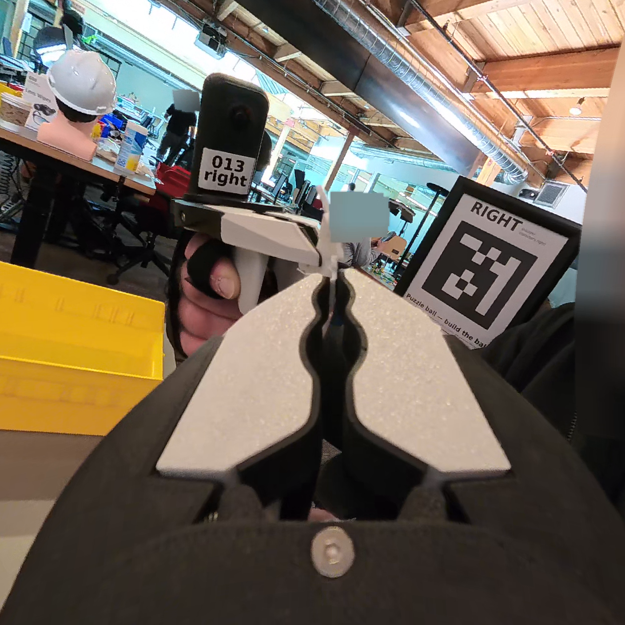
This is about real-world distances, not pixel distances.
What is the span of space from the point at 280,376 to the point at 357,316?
30 millimetres

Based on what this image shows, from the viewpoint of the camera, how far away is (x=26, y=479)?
38.2 cm

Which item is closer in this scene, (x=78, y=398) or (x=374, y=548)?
(x=374, y=548)

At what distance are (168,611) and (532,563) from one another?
0.154 ft

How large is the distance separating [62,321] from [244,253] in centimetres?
49.3

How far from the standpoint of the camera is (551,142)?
4701 mm

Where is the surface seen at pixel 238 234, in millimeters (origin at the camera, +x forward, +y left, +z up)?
(184, 37, 40)

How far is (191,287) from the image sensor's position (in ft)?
0.80

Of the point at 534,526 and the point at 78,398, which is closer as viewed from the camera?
the point at 534,526

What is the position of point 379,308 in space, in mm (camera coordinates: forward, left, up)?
(103, -20, 1)

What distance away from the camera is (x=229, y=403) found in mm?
77

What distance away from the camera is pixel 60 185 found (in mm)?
2396

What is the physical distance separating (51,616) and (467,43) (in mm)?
5584

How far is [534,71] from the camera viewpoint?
367.4 cm

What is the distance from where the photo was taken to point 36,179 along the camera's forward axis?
151.4cm

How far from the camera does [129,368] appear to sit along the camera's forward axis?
0.59 metres

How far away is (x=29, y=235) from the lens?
159.5 cm

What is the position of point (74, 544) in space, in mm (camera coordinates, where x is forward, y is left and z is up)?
(57, 35, -34)

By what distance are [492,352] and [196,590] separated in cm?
46.7

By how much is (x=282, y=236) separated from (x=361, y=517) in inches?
16.31
